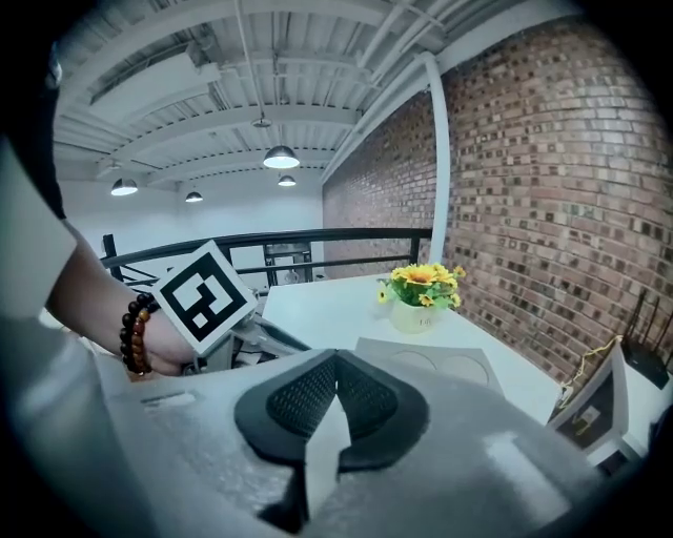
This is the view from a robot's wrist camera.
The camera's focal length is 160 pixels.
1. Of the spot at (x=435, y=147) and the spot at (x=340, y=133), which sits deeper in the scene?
The spot at (x=340, y=133)
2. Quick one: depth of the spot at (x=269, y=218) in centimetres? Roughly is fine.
502 cm
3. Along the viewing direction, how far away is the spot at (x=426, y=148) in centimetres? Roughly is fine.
113 cm
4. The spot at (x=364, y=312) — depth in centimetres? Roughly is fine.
49 cm
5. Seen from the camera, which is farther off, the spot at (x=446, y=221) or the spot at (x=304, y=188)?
The spot at (x=304, y=188)
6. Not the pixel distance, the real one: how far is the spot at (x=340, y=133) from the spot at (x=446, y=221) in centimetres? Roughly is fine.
325 cm
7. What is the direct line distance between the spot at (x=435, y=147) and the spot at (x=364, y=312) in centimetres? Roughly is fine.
150 cm
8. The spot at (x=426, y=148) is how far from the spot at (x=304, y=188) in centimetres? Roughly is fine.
468 cm
